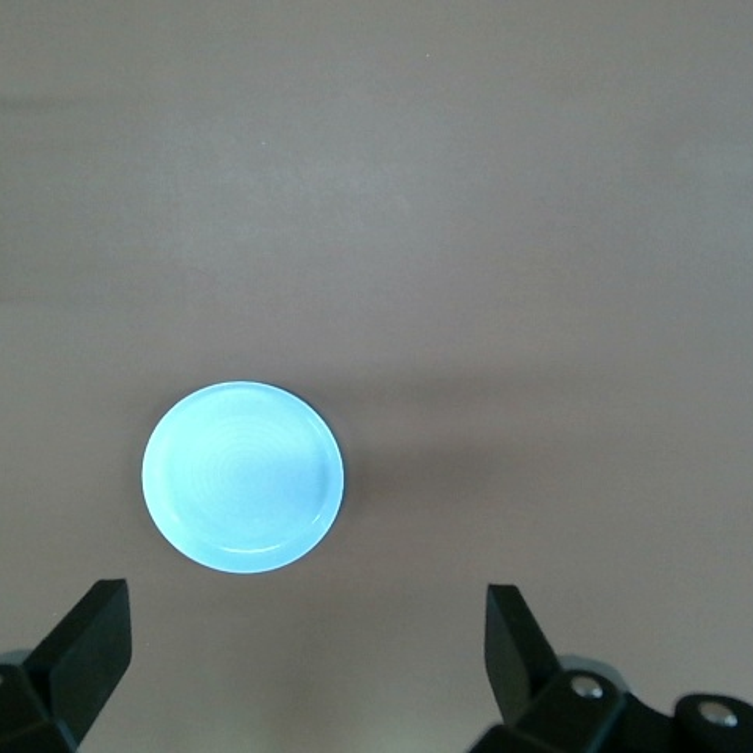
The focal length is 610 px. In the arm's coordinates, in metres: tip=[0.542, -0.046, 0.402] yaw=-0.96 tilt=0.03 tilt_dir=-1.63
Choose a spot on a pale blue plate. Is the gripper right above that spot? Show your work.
Pale blue plate: pixel (243, 463)
Where the gripper would land: (326, 384)
Error right in the image ≈ -0.079 m
Error up in the image ≈ -0.074 m
Image right, in the arm's axes = (cos(yaw), sin(yaw)) = (cos(-0.96), sin(-0.96)) = (0.574, -0.819)
Image up, in the arm's axes = (-sin(yaw), cos(yaw)) = (0.819, 0.574)
Move = error right * image right + error up * image up = -0.079 * (0.574, -0.819) + (-0.074) * (0.819, 0.574) = (-0.106, 0.022) m
Goal = tip + move = (0.542, -0.046) + (-0.106, 0.022) = (0.436, -0.024) m
Length of the move = sqrt((-0.106)^2 + 0.022^2) = 0.108 m
Lined up (within 0.02 m)? 0.108 >= 0.02, so no
